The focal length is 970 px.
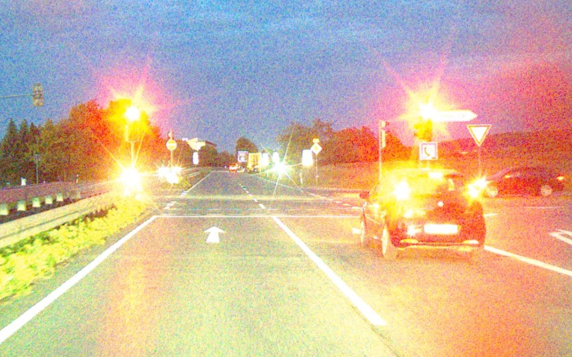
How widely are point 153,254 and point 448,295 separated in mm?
6274

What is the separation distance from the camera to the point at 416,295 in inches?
465

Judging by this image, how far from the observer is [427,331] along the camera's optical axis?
9.05 m

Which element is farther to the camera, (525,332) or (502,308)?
(502,308)

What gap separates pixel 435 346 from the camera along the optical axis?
834 centimetres

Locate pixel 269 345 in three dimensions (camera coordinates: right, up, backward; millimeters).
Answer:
(-144, -1381, -8375)

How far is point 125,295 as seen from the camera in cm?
1161

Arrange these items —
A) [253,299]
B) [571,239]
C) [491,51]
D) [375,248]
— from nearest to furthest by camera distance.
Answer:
[253,299]
[375,248]
[571,239]
[491,51]

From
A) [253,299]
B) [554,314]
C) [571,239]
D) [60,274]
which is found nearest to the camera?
[554,314]

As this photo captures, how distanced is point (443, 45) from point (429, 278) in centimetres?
2267

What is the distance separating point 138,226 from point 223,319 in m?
14.0

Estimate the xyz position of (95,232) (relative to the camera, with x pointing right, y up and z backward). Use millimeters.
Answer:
(-3522, -949, -17789)

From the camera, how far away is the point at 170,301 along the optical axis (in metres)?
10.9

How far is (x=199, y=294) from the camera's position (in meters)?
11.6

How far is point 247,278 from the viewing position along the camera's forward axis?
1325cm

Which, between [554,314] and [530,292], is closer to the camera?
[554,314]

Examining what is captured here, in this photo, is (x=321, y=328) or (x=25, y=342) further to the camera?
(x=321, y=328)

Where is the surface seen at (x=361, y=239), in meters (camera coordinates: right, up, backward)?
(1.58, -1.22, -20.53)

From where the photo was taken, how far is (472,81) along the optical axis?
3513cm

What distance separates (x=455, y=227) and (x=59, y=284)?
256 inches

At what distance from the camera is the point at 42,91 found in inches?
2342

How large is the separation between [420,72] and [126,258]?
21.5 metres

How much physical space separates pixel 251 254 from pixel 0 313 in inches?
283
